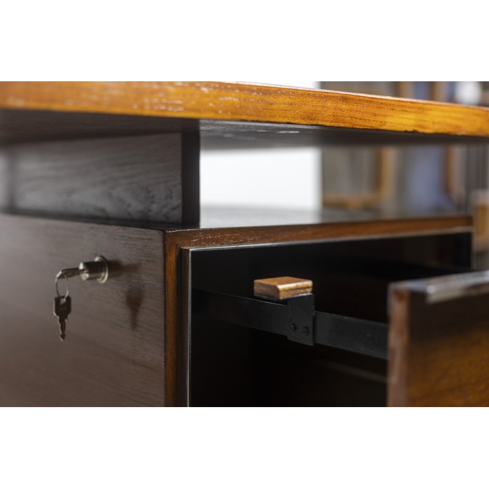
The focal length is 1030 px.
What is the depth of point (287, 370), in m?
1.13
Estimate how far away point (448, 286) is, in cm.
71.7
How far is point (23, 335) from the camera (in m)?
1.09
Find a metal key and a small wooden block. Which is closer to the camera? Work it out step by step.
Metal key: pixel (62, 313), depth ~ 92.6 cm
Small wooden block: pixel (282, 287), depth ~ 78.9 cm
Comparison: 78.9 < 92.6
Closer: small wooden block
